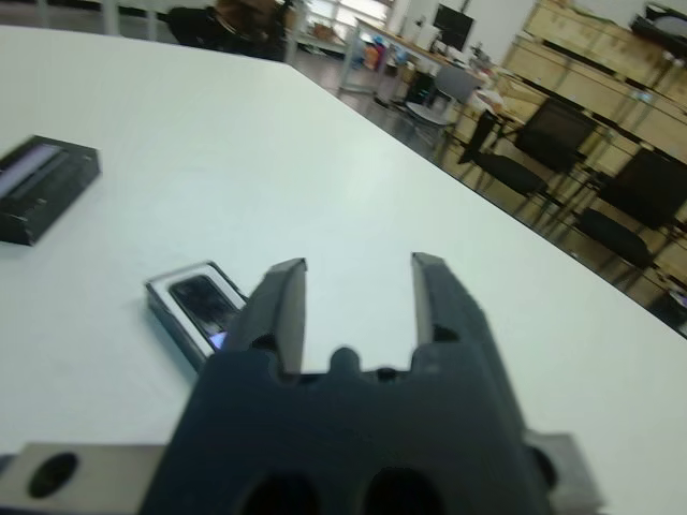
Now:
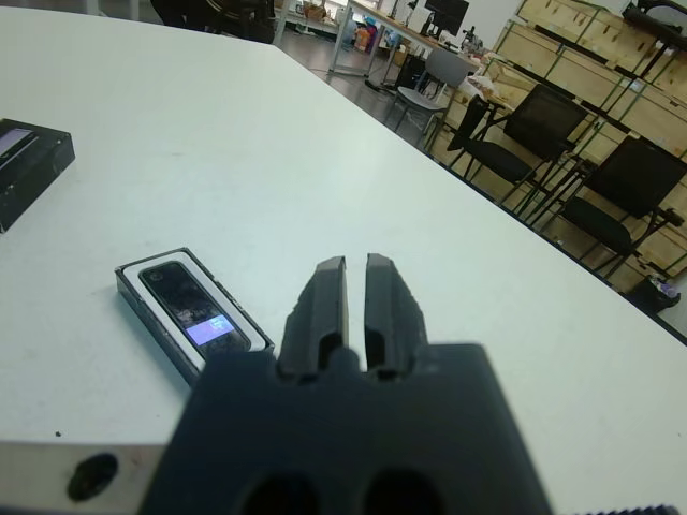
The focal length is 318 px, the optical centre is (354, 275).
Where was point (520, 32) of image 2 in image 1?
[527, 47]
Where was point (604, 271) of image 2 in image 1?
[622, 285]
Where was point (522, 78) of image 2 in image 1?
[531, 92]
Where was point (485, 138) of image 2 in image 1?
[495, 152]
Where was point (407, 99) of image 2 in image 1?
[416, 114]
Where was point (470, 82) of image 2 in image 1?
[479, 96]
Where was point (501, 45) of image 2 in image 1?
[509, 60]
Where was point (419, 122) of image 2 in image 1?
[428, 137]
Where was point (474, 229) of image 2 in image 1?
[493, 240]
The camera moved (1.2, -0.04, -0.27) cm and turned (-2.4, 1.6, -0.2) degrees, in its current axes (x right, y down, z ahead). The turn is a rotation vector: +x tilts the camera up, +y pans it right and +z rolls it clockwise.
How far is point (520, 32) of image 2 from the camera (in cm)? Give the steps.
Match in image 1: (527, 47)
Lens distortion: small
Without the rotation = (527, 47) rotated by (2.4, -1.6, 0.2) degrees = (522, 30)
Shift in x = 522 - 520 = 2 px, too small to triangulate
Estimated depth ≈ 238.1 cm
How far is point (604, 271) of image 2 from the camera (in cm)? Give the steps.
Match in image 1: (622, 285)
Lens distortion: small
Without the rotation = (622, 285) rotated by (2.4, -1.6, 0.2) degrees = (607, 272)
Shift in x = 607 - 604 = 3 px, too small to triangulate
Estimated depth ≈ 214.6 cm
